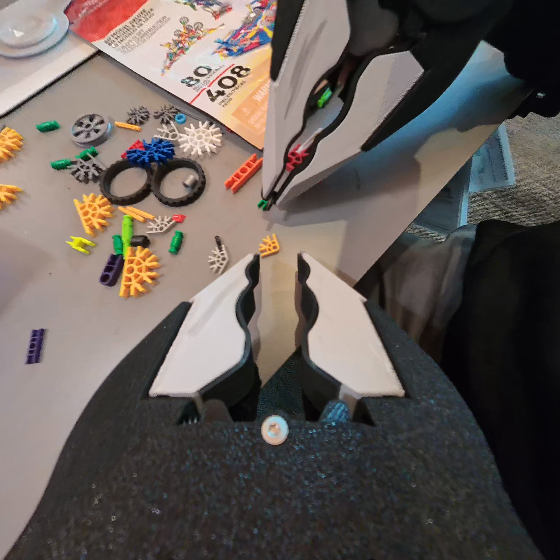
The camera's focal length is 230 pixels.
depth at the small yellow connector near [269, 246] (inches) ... 6.8
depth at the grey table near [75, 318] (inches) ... 6.5
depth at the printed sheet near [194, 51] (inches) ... 9.4
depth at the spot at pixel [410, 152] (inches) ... 7.6
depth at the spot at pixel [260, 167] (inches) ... 7.8
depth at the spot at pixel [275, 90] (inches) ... 4.8
